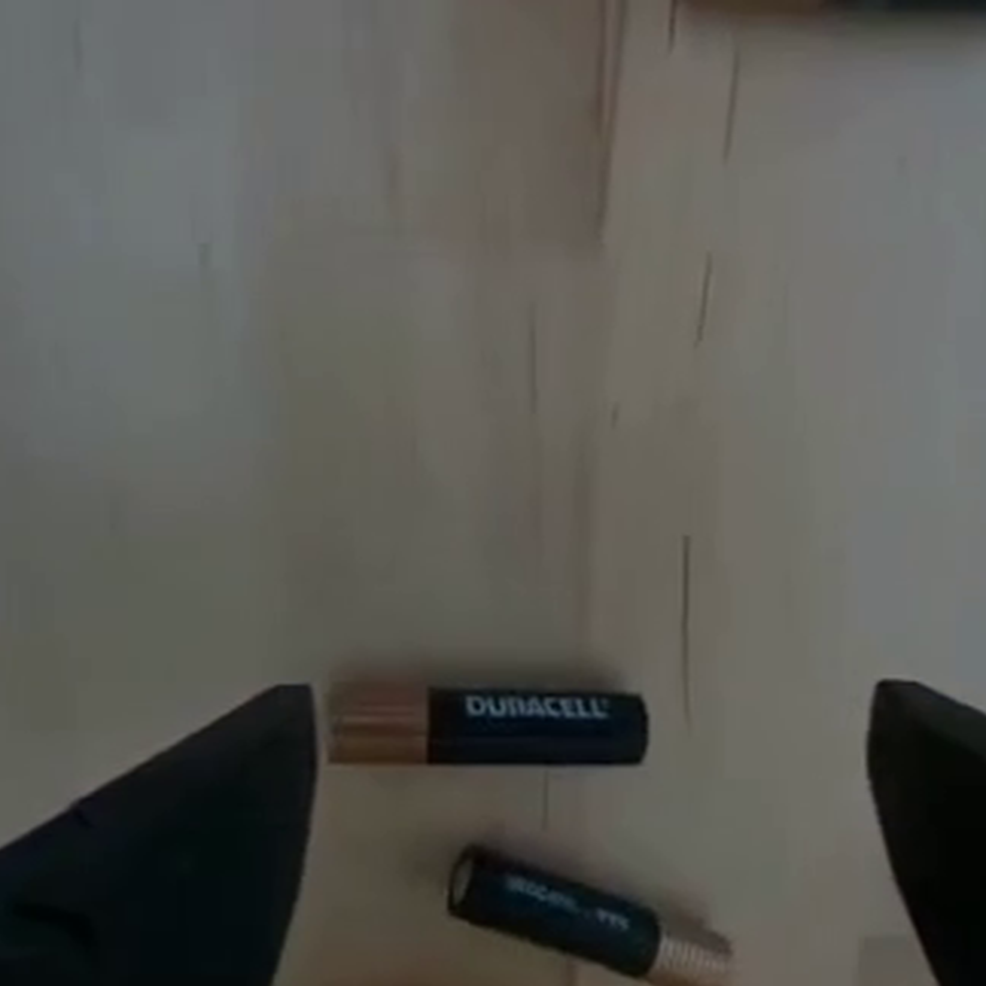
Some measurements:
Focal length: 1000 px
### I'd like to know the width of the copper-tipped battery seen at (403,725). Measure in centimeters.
Just about 1.0 centimeters.

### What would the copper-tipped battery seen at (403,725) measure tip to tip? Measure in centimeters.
Looks like 4.2 centimeters.

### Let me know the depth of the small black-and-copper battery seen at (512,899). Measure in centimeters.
I'd estimate 13.9 centimeters.

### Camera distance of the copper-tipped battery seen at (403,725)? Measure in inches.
5.2 inches, roughly.

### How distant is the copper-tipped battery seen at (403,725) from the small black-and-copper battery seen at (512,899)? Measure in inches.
Estimated: 1.2 inches.

